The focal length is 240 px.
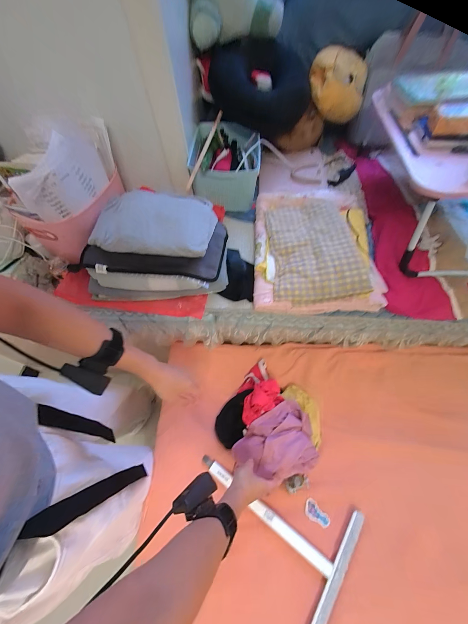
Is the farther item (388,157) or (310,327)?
(388,157)

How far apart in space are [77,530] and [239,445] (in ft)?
1.174

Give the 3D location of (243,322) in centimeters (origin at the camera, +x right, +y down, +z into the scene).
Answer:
(2.9, 3.2, 72.2)

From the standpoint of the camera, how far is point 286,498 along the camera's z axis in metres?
0.592

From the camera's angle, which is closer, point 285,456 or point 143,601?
point 143,601

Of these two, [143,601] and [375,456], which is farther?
[375,456]

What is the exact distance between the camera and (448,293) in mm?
645

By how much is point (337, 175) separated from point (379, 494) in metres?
1.016

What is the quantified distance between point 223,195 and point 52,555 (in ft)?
3.107

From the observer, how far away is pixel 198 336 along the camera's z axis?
2.460ft

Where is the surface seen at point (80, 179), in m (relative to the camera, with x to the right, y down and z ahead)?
(-0.392, -0.340, 0.605)

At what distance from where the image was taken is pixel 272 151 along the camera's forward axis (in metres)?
0.908

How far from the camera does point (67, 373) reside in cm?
35.9

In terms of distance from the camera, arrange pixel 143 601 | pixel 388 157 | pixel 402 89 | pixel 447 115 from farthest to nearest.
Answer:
pixel 388 157, pixel 402 89, pixel 447 115, pixel 143 601

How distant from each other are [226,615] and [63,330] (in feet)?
2.212

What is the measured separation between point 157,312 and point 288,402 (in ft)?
1.450

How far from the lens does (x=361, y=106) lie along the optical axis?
0.879 m

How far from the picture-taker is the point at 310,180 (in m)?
0.877

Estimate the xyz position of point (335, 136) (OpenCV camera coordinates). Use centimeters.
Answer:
(41.1, -70.7, 95.5)

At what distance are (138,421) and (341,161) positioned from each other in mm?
1397

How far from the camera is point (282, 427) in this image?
0.595m

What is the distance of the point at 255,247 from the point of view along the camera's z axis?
0.772 meters

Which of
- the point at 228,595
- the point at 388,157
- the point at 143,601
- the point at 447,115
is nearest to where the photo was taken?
the point at 143,601
